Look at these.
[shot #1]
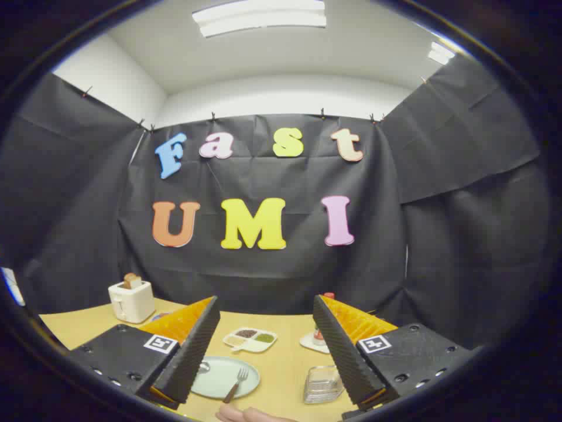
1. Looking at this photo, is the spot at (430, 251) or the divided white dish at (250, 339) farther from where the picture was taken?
The spot at (430, 251) is more distant.
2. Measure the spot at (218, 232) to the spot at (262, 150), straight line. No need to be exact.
Just about 613 millimeters.
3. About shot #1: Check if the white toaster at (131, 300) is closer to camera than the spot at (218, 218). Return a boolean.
True
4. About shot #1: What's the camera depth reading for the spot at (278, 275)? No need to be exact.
I'd say 935 millimeters.
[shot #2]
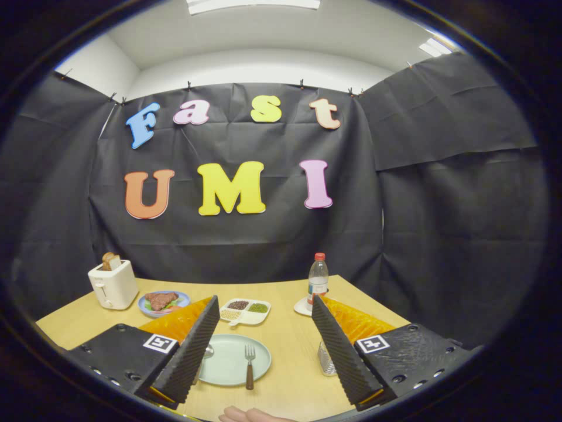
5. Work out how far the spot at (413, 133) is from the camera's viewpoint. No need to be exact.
Looks like 758 millimeters.
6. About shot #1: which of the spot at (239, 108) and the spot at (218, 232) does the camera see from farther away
The spot at (239, 108) lies farther out.
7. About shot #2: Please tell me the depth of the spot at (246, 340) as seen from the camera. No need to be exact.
It's roughly 341 millimeters from the lens.
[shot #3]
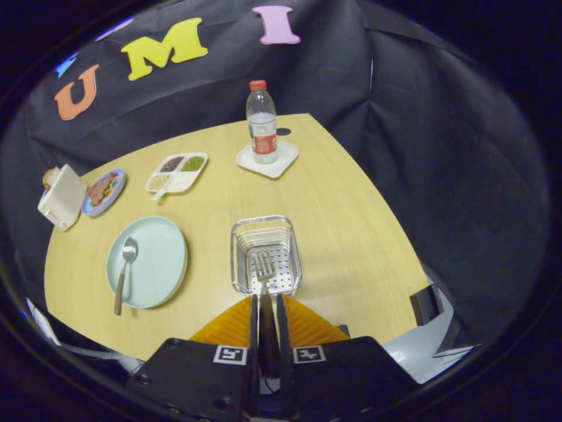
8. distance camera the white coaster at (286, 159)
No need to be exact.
That's 453 millimeters.
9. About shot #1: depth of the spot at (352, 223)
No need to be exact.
That's 1029 millimeters.
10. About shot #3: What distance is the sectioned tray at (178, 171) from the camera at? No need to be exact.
442 millimeters.
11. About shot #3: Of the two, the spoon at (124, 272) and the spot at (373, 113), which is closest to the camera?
The spoon at (124, 272), it seems.
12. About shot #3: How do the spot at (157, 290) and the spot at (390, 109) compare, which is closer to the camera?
It looks like the spot at (157, 290) is nearer.
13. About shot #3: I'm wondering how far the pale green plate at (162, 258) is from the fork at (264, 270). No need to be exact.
Best guess: 197 millimeters.
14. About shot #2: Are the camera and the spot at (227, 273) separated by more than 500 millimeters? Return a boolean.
True
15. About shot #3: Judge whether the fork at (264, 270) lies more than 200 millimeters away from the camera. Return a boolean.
True
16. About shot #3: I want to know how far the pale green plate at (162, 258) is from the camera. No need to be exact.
Roughly 291 millimeters.
